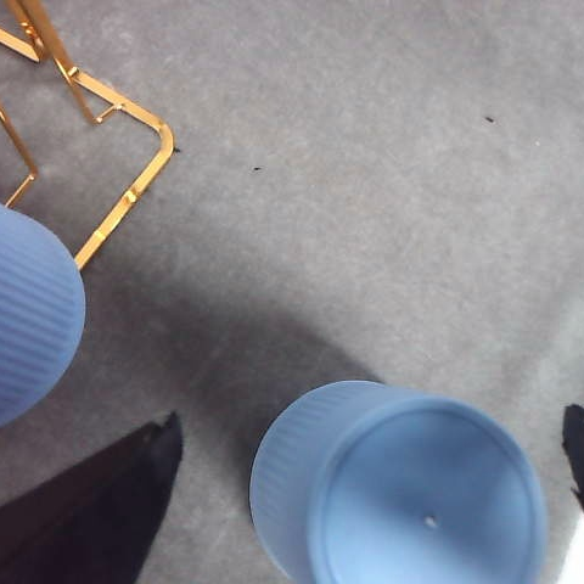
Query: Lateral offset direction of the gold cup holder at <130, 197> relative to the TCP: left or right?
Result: left
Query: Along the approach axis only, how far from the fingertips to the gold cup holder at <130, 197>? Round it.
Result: 6 inches
